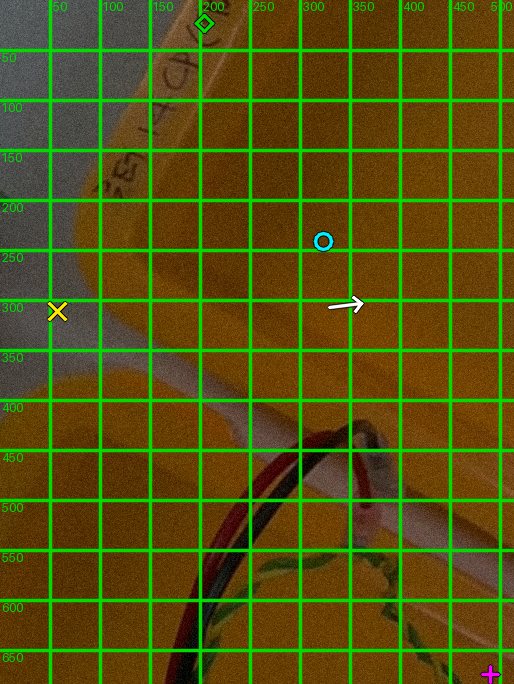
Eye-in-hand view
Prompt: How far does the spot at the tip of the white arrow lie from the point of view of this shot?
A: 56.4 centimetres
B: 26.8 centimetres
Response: B

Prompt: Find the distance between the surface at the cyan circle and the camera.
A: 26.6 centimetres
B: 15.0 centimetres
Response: A

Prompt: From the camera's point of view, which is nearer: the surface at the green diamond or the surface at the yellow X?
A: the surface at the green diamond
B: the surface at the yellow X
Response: A

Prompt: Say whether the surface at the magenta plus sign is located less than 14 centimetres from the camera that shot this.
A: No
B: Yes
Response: A

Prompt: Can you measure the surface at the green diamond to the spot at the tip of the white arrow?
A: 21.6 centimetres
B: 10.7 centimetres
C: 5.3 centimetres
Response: B

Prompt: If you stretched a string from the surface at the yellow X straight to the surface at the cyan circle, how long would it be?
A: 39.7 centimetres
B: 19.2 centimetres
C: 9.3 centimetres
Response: C

